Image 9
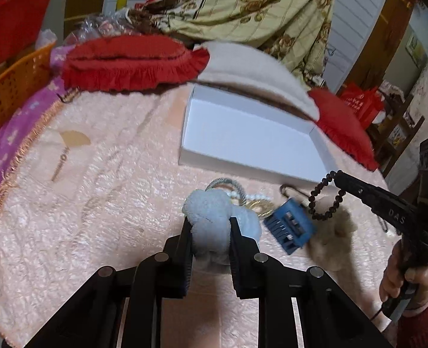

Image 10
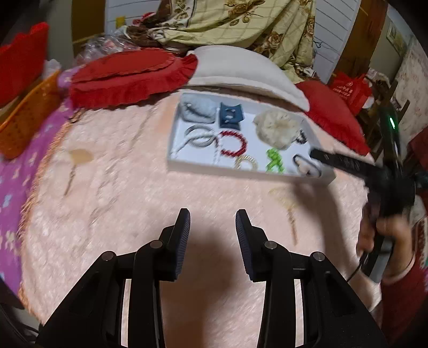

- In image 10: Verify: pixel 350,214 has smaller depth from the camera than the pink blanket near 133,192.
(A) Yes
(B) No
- B
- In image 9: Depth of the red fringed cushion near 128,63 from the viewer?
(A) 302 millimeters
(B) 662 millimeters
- A
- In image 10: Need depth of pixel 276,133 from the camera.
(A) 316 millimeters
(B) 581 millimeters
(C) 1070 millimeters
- A
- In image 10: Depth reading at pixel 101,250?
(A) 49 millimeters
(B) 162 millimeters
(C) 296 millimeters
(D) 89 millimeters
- B
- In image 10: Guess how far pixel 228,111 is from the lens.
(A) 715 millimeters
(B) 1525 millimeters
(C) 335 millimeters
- C
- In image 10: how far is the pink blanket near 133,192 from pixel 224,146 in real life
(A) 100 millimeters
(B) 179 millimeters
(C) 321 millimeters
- B
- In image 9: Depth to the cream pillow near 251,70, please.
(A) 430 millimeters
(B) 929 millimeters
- A
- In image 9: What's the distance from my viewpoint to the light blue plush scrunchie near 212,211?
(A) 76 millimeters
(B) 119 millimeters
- B
